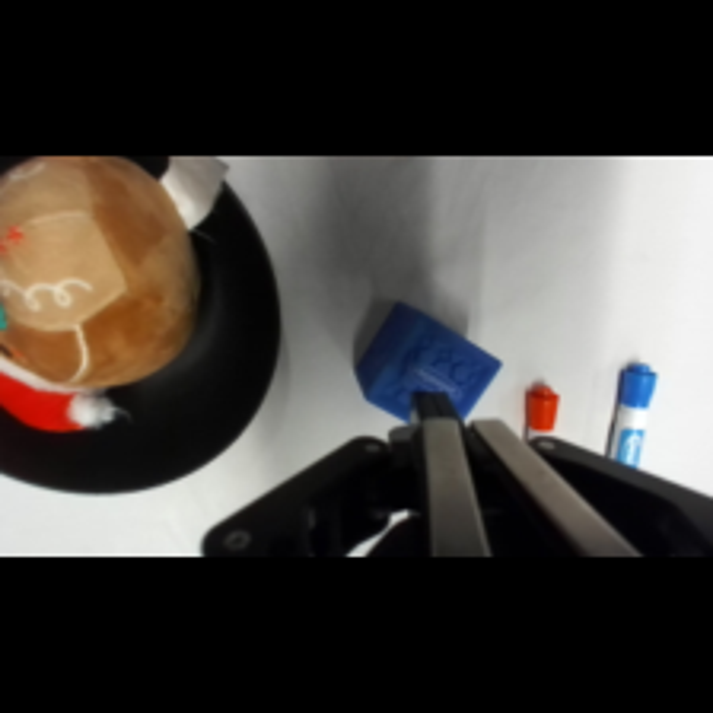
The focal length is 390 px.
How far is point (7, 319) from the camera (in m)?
0.155
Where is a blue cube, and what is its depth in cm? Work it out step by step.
Position in the image: (412, 351)
Endpoints: (398, 415), (451, 332)
Span in pixels = √((451 - 398)² + (415 - 332)²) = 98 px
Physical span ≈ 5.4 cm
Depth = focal length × physical span / span in pixels = 390 × 5.4 / 98 = 21.5 cm
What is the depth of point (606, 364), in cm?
27.4
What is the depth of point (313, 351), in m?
0.251
